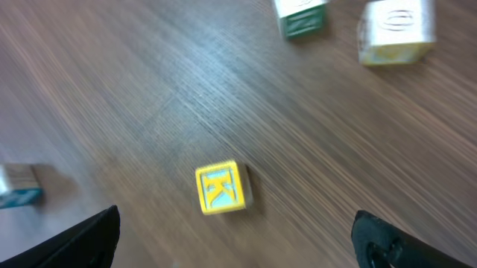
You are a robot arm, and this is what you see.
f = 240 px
To grasp the cube at pixel <220, 178>, what opening width is needed?
Options: 2.1 cm | 6.4 cm | 3.7 cm | 1.2 cm
3.7 cm
From this vantage point, how far off is the cube at pixel <220, 178>?
Options: 27.0 cm | 16.2 cm
16.2 cm
